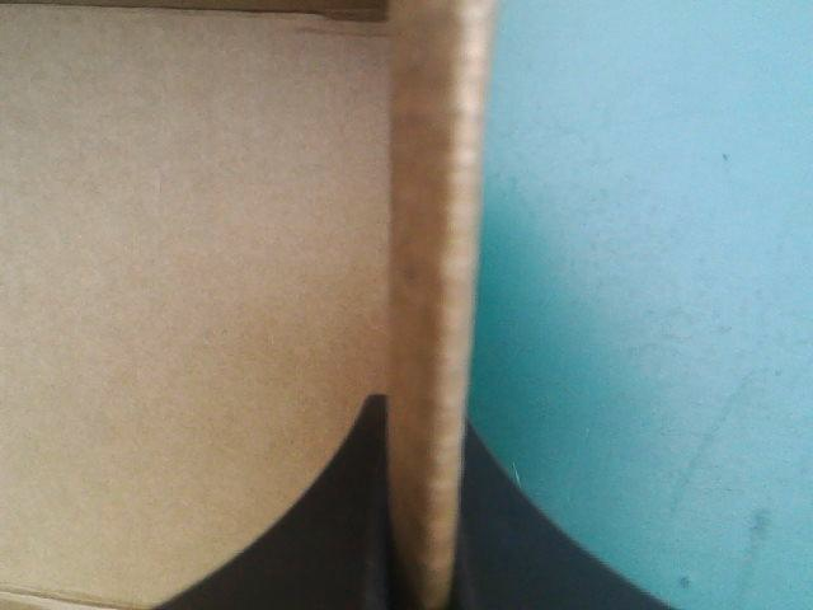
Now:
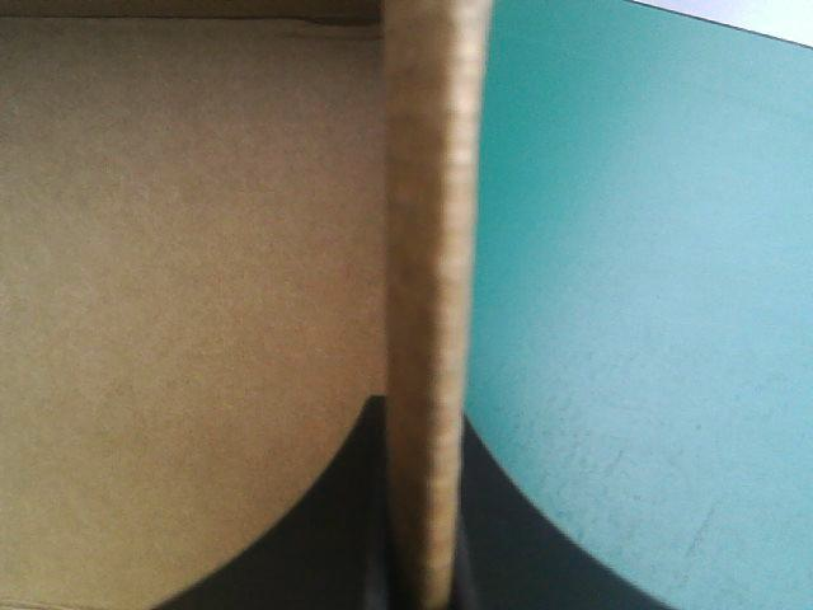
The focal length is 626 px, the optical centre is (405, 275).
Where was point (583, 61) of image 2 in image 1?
out of view
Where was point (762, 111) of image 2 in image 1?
out of view
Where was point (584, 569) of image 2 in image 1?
on the gripper
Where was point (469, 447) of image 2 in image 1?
on the gripper
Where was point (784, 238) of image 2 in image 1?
out of view
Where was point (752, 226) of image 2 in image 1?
out of view
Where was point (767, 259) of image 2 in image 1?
out of view
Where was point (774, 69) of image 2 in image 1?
out of view
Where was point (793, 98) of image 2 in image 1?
out of view
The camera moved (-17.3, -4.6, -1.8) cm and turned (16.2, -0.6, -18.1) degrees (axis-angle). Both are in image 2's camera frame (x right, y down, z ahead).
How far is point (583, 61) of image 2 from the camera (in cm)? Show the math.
Match in image 1: out of view, so can't triangulate
Depth: about 41.6 cm
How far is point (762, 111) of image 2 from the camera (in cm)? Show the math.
Match in image 1: out of view, so can't triangulate
Depth: about 38.0 cm
